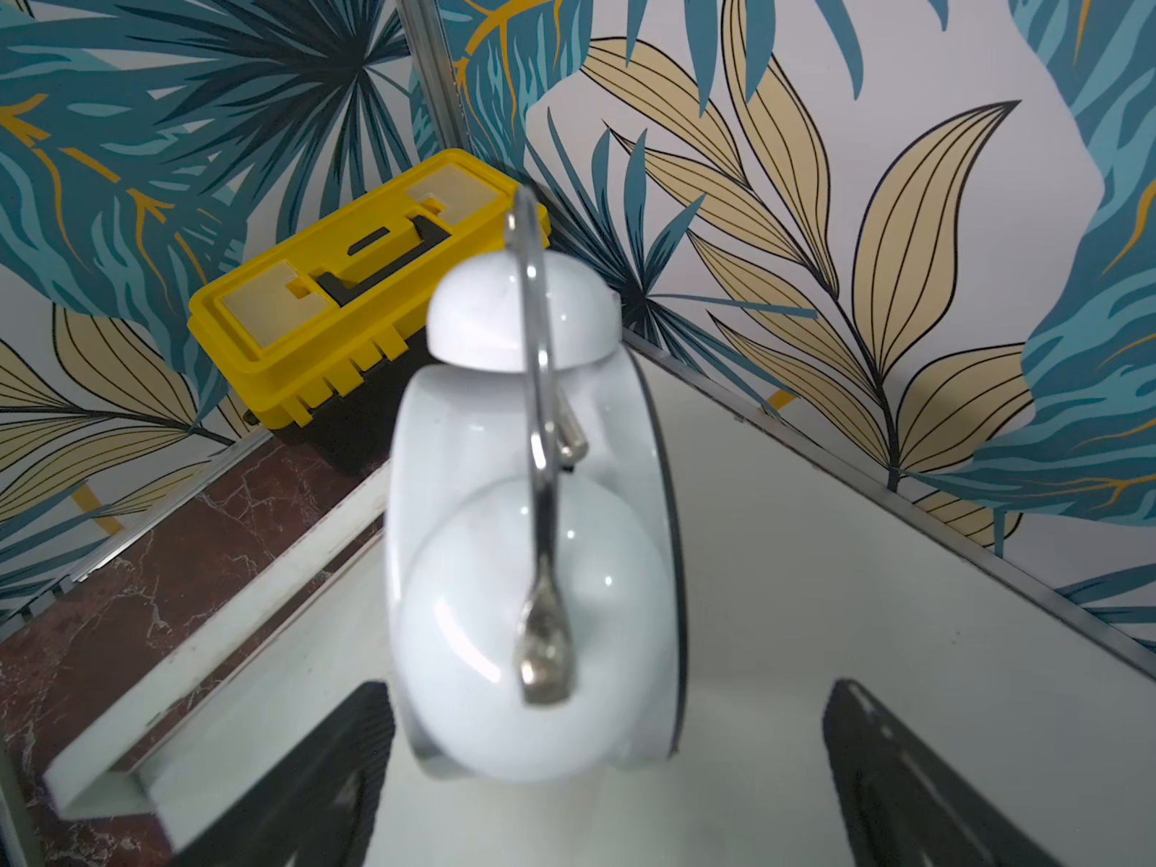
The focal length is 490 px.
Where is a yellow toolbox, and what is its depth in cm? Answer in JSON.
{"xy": [305, 323], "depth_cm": 44.5}
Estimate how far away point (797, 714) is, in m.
0.135
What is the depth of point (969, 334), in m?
0.394
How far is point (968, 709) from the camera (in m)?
0.134
